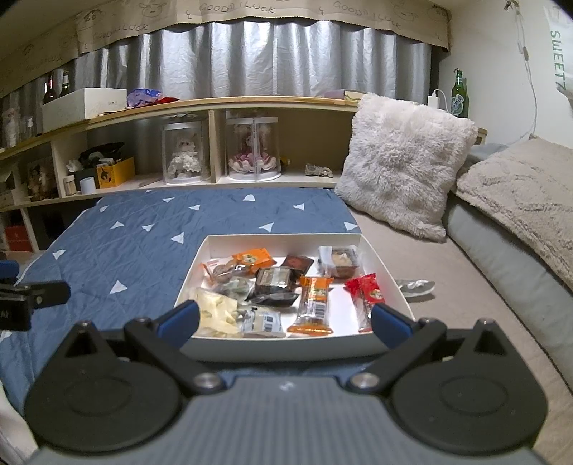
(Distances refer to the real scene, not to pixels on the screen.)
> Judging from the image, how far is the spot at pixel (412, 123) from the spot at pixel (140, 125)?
~107.9 centimeters.
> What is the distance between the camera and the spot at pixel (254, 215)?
~68.3 centimeters.
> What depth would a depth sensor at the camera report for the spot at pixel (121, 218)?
~62.9 centimeters.
